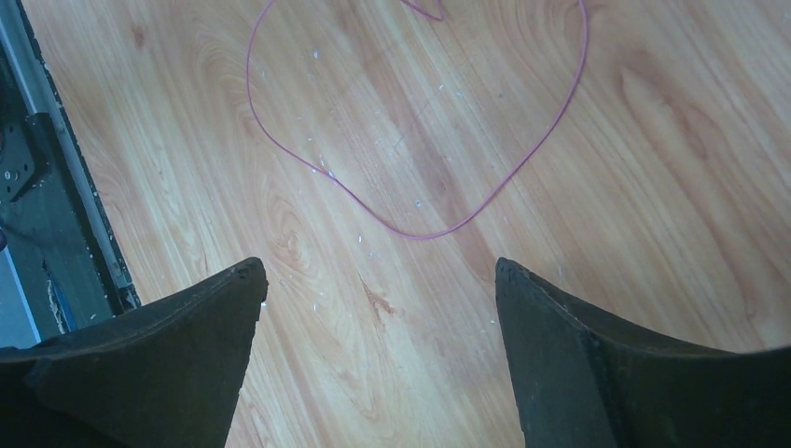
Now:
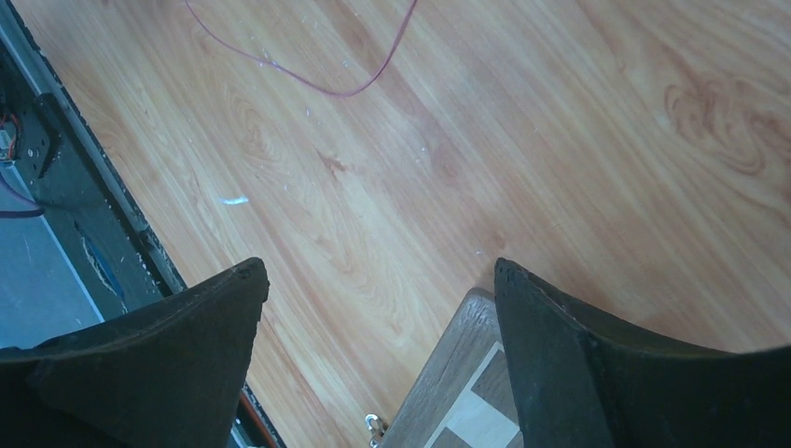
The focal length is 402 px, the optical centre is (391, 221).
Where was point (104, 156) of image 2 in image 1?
[95, 195]
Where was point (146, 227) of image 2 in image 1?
[129, 284]
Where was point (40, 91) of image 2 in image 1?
[35, 110]
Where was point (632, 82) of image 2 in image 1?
[760, 334]
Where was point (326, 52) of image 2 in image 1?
[398, 184]
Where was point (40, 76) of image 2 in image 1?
[39, 92]
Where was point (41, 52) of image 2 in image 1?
[45, 66]
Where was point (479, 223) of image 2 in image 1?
hidden
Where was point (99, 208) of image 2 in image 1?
[77, 254]
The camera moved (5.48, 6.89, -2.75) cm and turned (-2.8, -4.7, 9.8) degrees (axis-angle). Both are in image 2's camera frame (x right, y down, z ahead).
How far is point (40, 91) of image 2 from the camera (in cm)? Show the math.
In image 1: (35, 110)
Lens distortion: small
Without the rotation = (35, 110) rotated by (2.8, 4.7, -9.8) degrees = (72, 153)
Parallax in y = 153 - 91 = 62 px
Pixels from centre = 153 - 221 = -68 px
Depth = (focal length × move down - pixels from centre × move ahead) / parallax = (402 × 6.89 - (-68) × (-2.75)) / 62 = (2769.78 - 187) / 62 = 2582.78 / 62 = 41.7 cm
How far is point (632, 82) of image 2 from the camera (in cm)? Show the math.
In image 1: (760, 334)
Lens distortion: small
Without the rotation = (760, 334) rotated by (2.8, 4.7, -9.8) degrees = (836, 250)
Parallax in x = 836 - 632 = 204 px
Pixels from centre = 836 - 391 = 445 px
Depth = (focal length × move right - pixels from centre × move ahead) / parallax = (402 × 5.48 - 445 × (-2.75)) / 204 = (2202.96 - (-1223.75)) / 204 = 3426.71 / 204 = 16.8 cm
